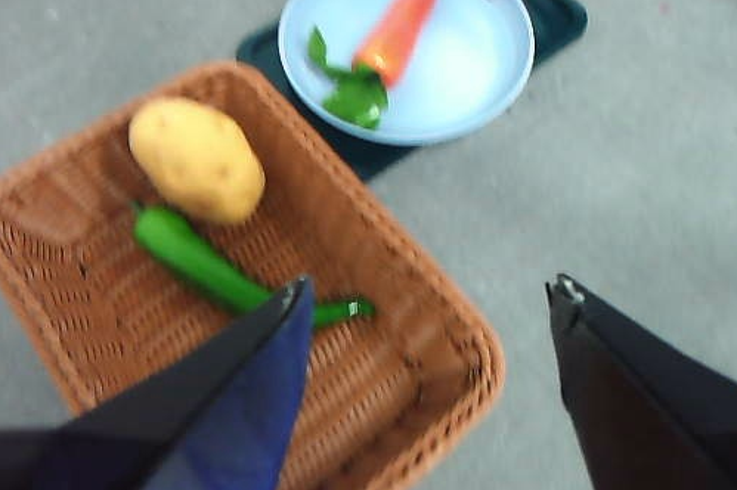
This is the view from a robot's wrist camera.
If the image were cropped to keep only x < width / 2, would the tan potato be cut out?
No.
For someone facing the camera, would it be right to tell them the carrot is on their right compared to the tan potato?
No.
